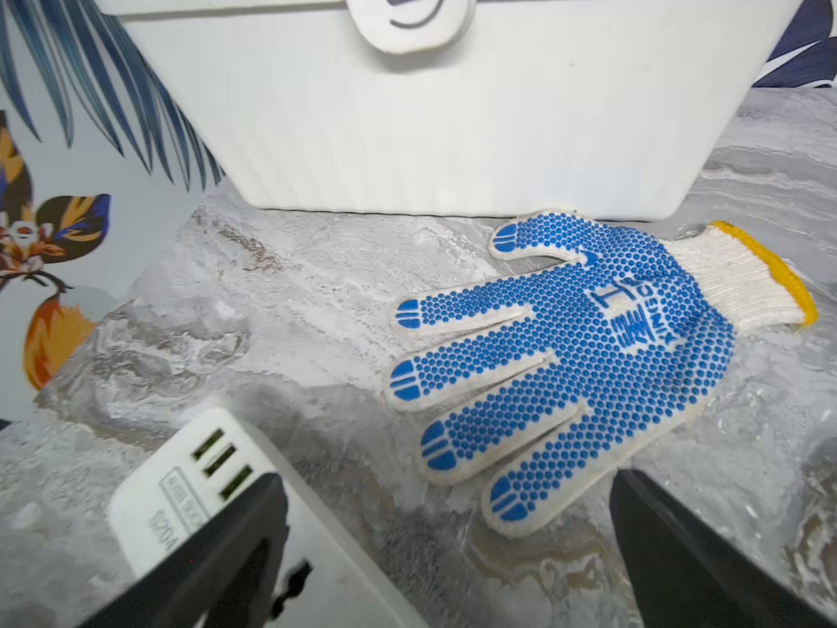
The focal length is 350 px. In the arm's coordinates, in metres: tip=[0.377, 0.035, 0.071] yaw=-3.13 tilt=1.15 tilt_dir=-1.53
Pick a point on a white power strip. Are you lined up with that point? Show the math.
White power strip: pixel (217, 454)
Where the gripper would land if lowered vertically: (463, 531)
Offset right in the picture ~ -0.095 m
Offset up in the picture ~ 0.021 m
Picture right, in the arm's axes = (cos(yaw), sin(yaw)) = (cos(-3.13), sin(-3.13)) = (-1.000, -0.012)
Picture up, in the arm's axes = (-sin(yaw), cos(yaw)) = (0.012, -1.000)
Move = offset right * picture right + offset up * picture up = -0.095 * (-1.000, -0.012) + 0.021 * (0.012, -1.000) = (0.095, -0.020) m
Goal = tip + move = (0.377, 0.035) + (0.095, -0.020) = (0.472, 0.015) m
Length of the move = sqrt(0.095**2 + (-0.020)**2) = 0.097 m
Lined up (within 0.02 m)? 0.097 >= 0.02, so no
